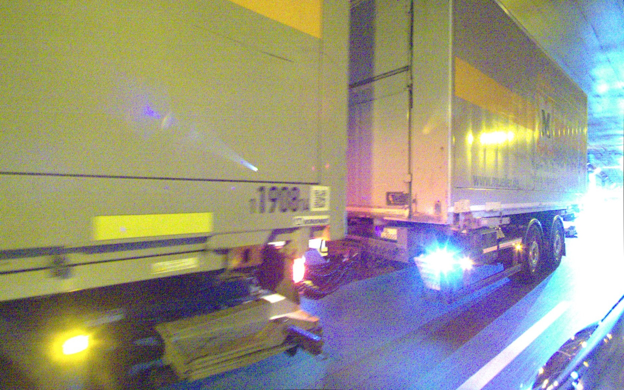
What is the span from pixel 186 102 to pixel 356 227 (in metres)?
3.06

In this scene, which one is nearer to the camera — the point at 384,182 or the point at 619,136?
the point at 384,182

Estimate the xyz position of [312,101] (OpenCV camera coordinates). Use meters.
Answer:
(0.03, -0.49, 1.83)

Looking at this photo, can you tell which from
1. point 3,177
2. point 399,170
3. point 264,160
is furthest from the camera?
point 399,170

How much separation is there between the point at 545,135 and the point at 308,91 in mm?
5407

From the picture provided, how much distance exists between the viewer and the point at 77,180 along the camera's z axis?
3.97 ft

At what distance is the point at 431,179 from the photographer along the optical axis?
3.43 metres

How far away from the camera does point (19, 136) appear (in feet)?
3.74

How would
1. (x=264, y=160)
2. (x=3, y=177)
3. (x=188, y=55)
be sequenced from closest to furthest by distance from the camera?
1. (x=3, y=177)
2. (x=188, y=55)
3. (x=264, y=160)

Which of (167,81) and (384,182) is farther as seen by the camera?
(384,182)

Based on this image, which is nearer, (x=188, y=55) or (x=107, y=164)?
(x=107, y=164)

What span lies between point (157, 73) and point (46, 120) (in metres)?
0.42

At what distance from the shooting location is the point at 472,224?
378 centimetres

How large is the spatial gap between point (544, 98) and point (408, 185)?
12.1 feet

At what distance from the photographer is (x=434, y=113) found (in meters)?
3.42

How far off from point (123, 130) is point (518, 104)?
199 inches

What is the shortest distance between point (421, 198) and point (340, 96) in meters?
1.78

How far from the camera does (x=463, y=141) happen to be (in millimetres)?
3457

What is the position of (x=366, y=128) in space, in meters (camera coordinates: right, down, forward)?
(0.74, -0.77, 4.11)

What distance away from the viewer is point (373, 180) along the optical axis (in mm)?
4019

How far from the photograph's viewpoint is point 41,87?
117cm

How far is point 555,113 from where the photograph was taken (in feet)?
19.7

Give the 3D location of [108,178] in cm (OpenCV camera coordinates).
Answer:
(-76, -5, 123)
